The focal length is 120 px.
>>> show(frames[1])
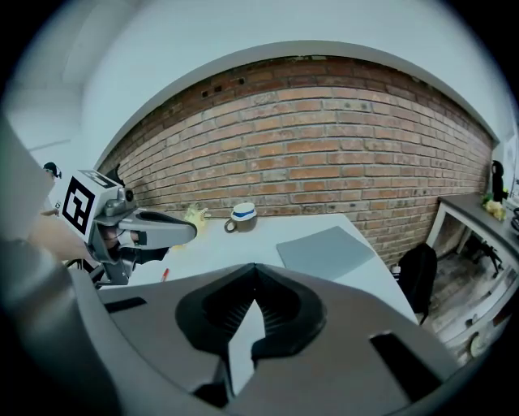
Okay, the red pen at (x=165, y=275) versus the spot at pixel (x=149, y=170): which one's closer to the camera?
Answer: It's the red pen at (x=165, y=275).
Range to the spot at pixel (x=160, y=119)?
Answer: The depth is 22.1 in.
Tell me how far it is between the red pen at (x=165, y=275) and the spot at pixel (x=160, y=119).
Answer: It comes to 33.8 in.
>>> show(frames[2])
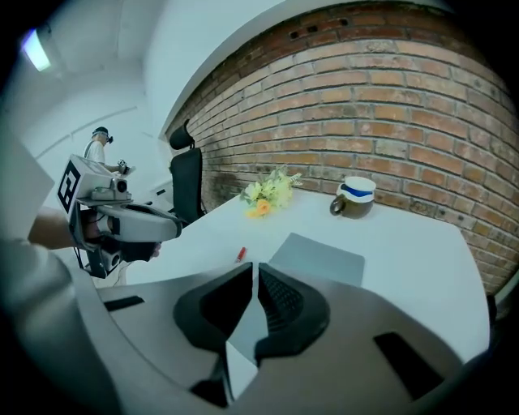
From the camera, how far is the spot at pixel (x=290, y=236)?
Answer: Close to 10.4 in.
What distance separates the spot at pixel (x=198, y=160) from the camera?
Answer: About 26.0 in from the camera.
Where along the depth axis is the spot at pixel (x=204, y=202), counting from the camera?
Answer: 65.0 in from the camera.
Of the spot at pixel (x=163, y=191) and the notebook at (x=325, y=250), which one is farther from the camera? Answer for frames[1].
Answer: Farther: the spot at pixel (x=163, y=191)
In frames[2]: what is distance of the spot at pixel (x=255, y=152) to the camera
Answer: Roughly 26.0 in from the viewpoint.
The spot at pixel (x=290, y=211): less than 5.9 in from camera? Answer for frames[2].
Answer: no
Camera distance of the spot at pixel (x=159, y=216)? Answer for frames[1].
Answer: Maybe 6.5 in.
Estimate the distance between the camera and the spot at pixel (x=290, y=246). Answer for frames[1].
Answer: Roughly 13.4 in.
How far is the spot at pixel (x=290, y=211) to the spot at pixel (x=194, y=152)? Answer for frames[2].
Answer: roughly 27.2 in
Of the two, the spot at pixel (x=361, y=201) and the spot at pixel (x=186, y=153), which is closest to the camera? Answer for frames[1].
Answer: The spot at pixel (x=361, y=201) is in front.
